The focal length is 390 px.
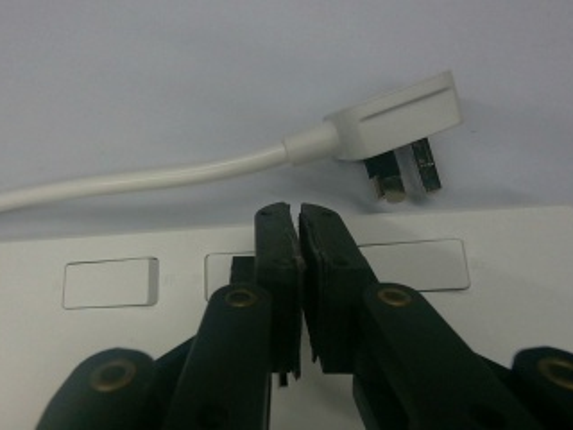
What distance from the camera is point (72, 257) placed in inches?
4.47

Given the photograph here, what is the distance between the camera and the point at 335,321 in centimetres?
7.4

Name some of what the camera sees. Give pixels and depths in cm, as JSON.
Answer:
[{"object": "plug", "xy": [403, 120], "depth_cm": 11.0}, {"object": "white power strip", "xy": [151, 296], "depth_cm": 10.9}]

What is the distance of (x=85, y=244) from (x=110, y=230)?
27 mm

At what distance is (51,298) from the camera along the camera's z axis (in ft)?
0.36

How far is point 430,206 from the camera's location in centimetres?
13.7

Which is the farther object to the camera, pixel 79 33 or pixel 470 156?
pixel 79 33

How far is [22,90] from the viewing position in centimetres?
15.7

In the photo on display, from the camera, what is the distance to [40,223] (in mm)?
142

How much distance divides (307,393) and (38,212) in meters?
0.12

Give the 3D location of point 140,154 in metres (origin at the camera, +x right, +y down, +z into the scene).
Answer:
(-0.057, -0.023, 0.147)

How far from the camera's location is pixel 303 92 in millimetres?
151

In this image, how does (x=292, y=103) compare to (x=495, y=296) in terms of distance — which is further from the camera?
(x=292, y=103)

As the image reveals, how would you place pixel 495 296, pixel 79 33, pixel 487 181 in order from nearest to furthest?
pixel 495 296, pixel 487 181, pixel 79 33

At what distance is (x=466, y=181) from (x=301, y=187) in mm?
57

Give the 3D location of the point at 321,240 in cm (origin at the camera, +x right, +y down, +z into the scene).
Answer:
(0.7, 0.5, 8.2)

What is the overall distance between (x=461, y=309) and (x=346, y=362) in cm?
4.7

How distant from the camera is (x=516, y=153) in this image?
0.14m
